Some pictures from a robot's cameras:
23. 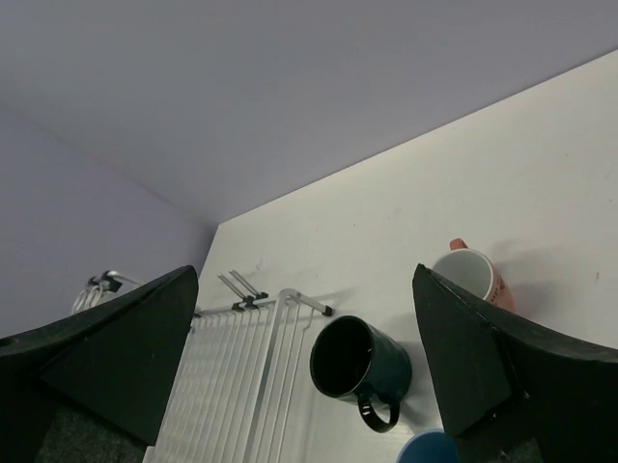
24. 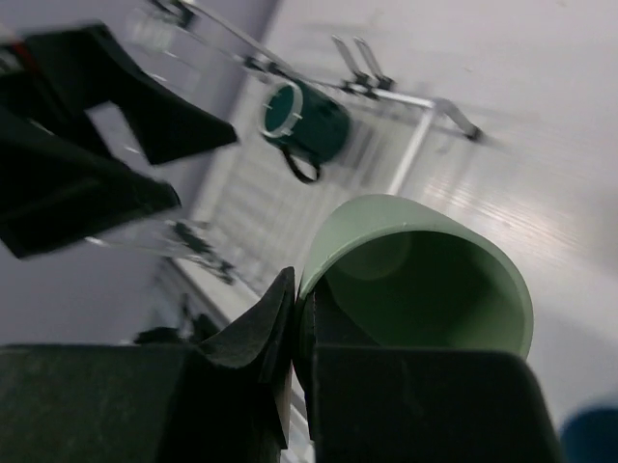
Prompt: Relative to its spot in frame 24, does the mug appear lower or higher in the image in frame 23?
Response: lower

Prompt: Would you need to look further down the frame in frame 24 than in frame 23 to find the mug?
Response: no

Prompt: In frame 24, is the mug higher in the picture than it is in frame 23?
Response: yes

